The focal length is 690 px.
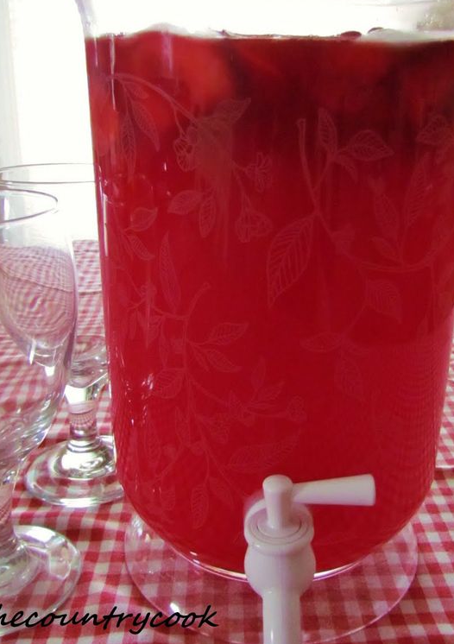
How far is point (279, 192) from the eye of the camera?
0.36 m

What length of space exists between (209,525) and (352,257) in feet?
0.66

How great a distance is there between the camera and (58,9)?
219 centimetres

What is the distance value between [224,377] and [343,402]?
0.07 meters

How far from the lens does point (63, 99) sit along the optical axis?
90.4 inches

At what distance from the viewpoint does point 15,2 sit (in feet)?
7.15

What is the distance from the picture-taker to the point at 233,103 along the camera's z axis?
349mm

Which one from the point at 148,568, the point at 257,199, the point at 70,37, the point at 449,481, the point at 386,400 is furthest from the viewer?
the point at 70,37

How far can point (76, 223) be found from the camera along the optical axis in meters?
0.67

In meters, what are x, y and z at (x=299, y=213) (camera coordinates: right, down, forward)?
(0.04, -0.06, 0.36)

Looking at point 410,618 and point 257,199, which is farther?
point 410,618

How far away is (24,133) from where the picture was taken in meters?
2.34

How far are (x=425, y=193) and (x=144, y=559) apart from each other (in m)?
0.34

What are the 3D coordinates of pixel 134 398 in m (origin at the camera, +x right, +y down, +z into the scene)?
(-0.06, 0.05, 0.47)

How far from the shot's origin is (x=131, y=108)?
0.39 metres

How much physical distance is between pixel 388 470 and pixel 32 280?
0.28 m

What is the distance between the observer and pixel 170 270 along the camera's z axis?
1.32 feet

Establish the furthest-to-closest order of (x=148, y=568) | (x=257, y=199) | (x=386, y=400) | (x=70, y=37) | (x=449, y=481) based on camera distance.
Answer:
(x=70, y=37) > (x=449, y=481) > (x=148, y=568) > (x=386, y=400) > (x=257, y=199)

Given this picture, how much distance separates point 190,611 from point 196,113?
33 centimetres

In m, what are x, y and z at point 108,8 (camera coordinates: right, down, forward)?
(-0.07, -0.18, 0.40)

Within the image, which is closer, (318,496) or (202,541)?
(318,496)

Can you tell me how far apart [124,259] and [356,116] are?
17 centimetres

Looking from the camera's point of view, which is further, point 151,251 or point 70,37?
point 70,37
